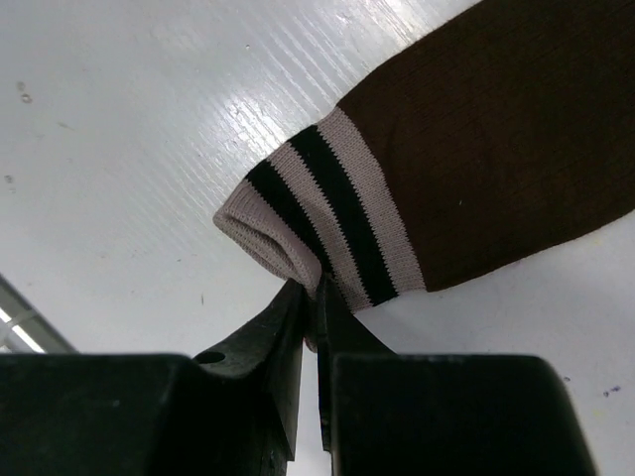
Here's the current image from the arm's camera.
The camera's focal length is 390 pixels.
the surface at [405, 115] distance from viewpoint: 13 centimeters
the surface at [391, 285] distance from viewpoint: 14 centimeters
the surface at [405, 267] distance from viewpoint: 14 centimeters
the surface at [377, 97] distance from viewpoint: 13 centimeters
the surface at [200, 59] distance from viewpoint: 14 centimeters
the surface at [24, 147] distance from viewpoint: 17 centimeters
